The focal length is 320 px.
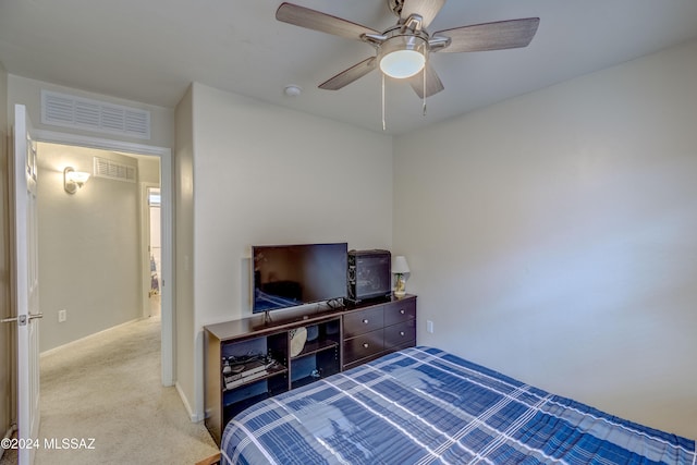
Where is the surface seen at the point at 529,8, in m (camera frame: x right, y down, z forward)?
(0.89, -1.10, 1.58)

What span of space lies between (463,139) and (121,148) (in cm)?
301

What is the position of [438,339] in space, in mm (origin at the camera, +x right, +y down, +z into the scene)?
(915, 1087, 3273)

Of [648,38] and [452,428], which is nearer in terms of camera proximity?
[452,428]

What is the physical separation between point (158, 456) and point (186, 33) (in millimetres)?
2544

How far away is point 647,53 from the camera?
78.7 inches

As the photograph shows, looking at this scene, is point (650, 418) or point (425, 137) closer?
point (650, 418)

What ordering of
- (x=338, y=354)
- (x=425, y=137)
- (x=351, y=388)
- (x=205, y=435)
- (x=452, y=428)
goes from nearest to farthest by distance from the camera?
(x=452, y=428) → (x=351, y=388) → (x=205, y=435) → (x=338, y=354) → (x=425, y=137)

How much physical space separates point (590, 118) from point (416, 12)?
5.65ft

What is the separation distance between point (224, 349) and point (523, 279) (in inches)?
95.2

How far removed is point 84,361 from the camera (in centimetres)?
340

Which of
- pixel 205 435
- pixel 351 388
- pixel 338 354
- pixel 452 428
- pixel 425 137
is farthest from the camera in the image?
pixel 425 137

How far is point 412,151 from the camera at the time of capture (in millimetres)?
3557

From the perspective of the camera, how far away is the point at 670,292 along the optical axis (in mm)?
1958

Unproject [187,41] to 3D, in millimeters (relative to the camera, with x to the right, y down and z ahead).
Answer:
(-931, -1105, 1863)

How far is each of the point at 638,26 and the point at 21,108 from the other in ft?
11.0

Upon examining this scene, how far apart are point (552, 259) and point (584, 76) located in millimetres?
1319

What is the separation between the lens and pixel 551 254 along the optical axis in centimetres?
246

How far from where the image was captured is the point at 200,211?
240 centimetres

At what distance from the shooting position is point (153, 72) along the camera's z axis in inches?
87.3

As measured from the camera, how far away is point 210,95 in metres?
2.44

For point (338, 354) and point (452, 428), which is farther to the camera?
point (338, 354)

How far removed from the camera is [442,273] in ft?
10.6
